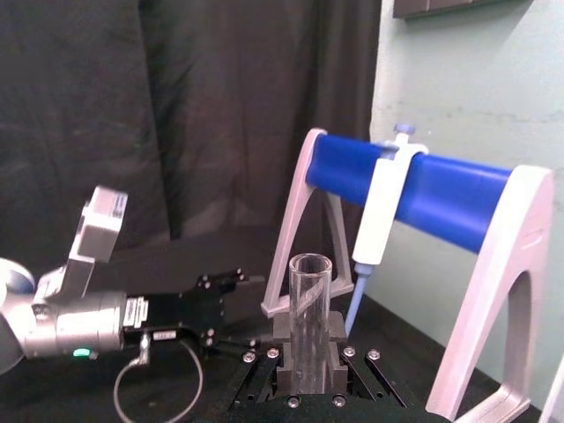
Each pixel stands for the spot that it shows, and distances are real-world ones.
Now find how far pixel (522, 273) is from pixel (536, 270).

0.4 inches

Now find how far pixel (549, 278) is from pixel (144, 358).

26.2 inches

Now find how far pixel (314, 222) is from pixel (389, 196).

23.8 inches

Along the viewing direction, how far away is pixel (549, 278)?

23.9 inches

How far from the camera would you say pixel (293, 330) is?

5.5 inches

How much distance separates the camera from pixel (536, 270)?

11.0 inches

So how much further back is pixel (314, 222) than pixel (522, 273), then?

25.6 inches

